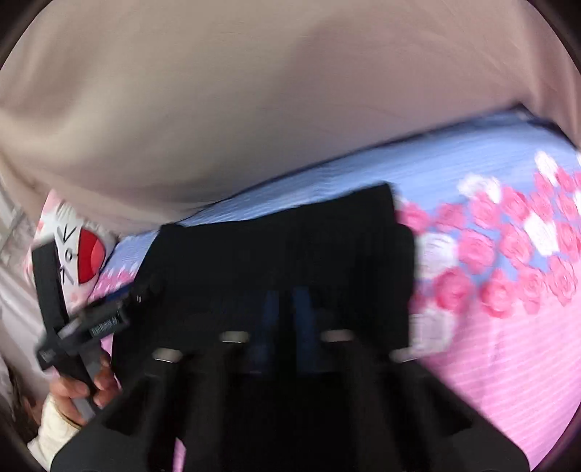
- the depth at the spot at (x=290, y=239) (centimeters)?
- ~18.3 cm
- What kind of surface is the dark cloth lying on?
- It is lying on a fabric surface with a pink and white floral pattern and a blue border.
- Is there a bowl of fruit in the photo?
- No, there is no bowl of fruit in the photo.
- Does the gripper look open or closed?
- The gripper looks closed on the edge of the dark cloth.
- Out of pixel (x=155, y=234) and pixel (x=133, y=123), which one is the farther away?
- pixel (x=155, y=234)
